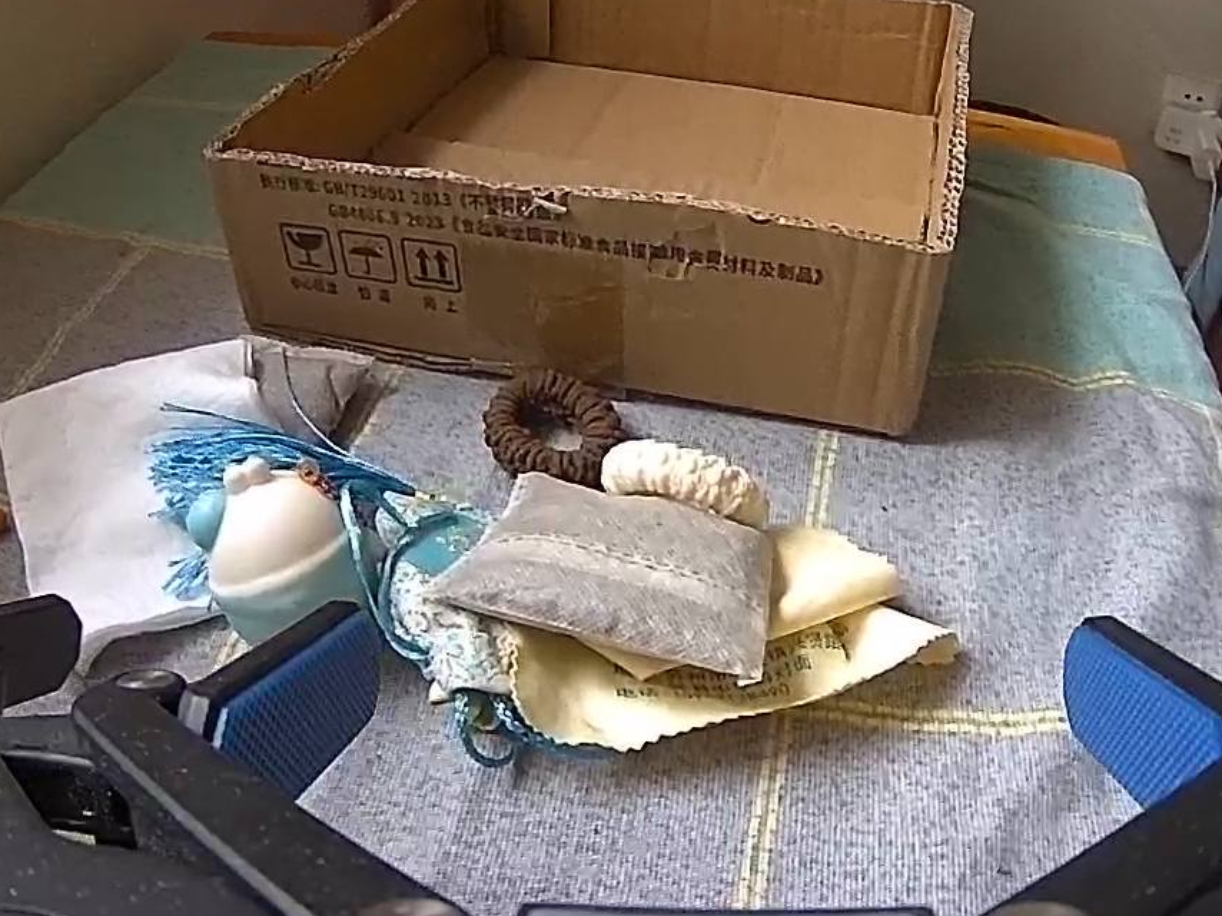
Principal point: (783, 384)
x, y, z in centimeters of the grey fabric sachet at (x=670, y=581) relative to the camera (x right, y down, z forward)?

[-1.5, 5.3, 26.6]

